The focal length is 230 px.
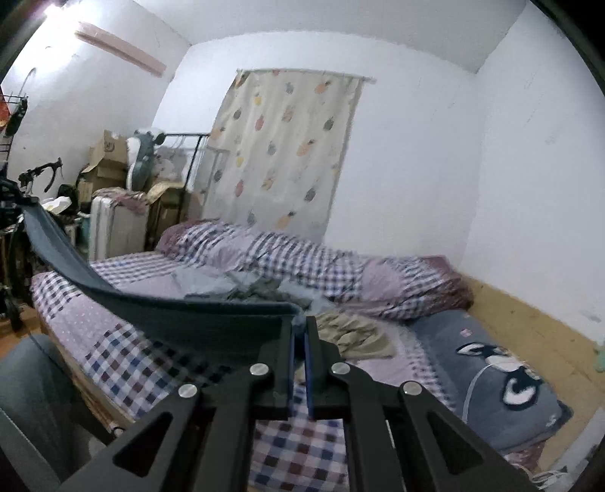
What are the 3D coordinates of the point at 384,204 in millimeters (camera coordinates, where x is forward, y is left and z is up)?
(1524, -602, 407)

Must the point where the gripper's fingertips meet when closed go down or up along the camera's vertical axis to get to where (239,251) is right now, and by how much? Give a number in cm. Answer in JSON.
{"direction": "up", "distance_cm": 10.1}

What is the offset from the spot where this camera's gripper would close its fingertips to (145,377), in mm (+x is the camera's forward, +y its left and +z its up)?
(284, 362, -233)

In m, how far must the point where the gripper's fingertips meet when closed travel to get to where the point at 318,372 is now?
0.052

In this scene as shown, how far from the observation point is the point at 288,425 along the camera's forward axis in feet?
1.353

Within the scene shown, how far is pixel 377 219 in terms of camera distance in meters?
1.548

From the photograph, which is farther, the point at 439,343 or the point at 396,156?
the point at 396,156

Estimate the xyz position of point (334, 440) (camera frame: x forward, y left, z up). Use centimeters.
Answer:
(38.5, -7.5, -37.6)

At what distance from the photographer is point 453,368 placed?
624 millimetres

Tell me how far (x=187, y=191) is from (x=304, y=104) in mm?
1213

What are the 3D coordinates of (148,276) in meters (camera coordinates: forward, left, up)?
(0.917, 0.699, -0.063)

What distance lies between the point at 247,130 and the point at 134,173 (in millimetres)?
987

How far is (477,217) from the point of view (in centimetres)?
131.3

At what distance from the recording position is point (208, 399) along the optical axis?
0.207ft

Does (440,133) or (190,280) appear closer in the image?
(190,280)

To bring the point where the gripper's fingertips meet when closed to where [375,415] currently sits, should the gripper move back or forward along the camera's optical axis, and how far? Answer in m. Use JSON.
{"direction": "back", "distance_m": 0.076}

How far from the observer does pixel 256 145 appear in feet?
5.496

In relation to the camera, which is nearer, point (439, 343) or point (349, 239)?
point (439, 343)

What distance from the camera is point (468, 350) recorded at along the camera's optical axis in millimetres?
650

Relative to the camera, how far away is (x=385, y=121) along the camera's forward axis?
4.680 feet

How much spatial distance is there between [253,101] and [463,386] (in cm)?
227.1

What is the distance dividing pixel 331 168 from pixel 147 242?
1534 millimetres

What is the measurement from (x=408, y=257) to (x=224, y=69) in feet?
8.024

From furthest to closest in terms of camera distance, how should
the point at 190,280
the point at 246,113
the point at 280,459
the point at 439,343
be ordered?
1. the point at 246,113
2. the point at 190,280
3. the point at 439,343
4. the point at 280,459

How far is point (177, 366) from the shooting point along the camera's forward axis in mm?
477

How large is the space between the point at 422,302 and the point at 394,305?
0.160m

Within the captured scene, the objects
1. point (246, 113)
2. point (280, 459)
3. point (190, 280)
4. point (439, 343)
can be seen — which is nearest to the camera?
point (280, 459)
